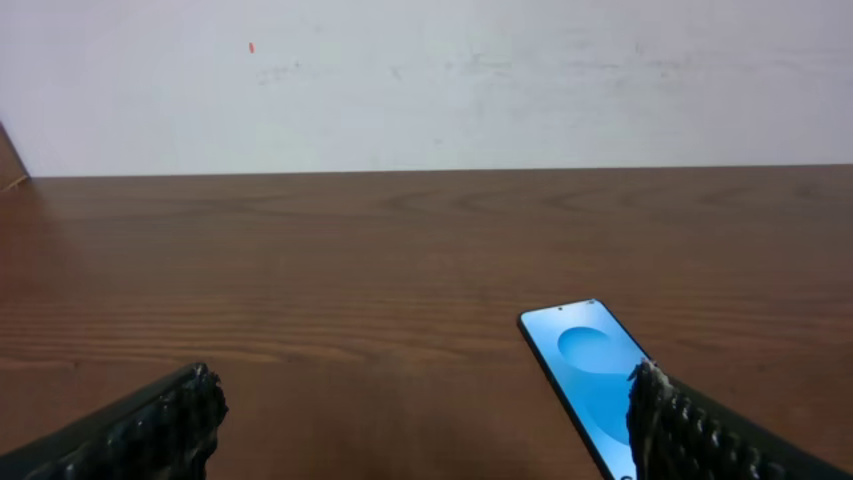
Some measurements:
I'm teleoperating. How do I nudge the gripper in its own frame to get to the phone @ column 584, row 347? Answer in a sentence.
Move 0.112 m to the right, 0.136 m down and 0.178 m forward.

